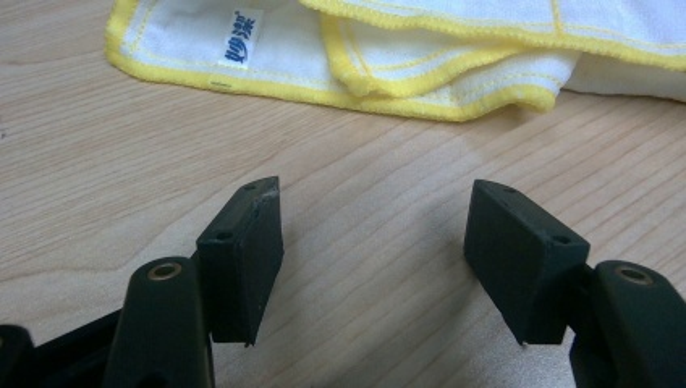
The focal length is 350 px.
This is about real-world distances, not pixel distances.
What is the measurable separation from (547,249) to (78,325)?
11.8cm

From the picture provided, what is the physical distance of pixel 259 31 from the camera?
143mm

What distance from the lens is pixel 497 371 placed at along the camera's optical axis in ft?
0.30

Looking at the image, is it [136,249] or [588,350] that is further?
[136,249]

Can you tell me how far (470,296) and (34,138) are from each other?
0.521ft

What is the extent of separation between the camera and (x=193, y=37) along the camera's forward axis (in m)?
0.14

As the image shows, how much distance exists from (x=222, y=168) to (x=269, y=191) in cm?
4.2

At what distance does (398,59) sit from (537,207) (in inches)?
3.15

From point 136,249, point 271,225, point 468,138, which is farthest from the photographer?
point 468,138

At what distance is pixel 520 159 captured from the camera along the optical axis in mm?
124

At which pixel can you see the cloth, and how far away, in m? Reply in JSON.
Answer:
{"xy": [389, 55], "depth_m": 0.133}

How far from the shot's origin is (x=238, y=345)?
0.09 meters

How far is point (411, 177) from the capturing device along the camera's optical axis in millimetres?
120

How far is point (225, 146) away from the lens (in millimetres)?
126

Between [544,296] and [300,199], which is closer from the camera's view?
[544,296]

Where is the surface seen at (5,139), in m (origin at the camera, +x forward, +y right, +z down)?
(0.126, -0.122, -0.020)

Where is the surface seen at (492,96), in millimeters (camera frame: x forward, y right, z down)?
(121, 52, -34)

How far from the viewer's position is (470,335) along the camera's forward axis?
9.5 centimetres
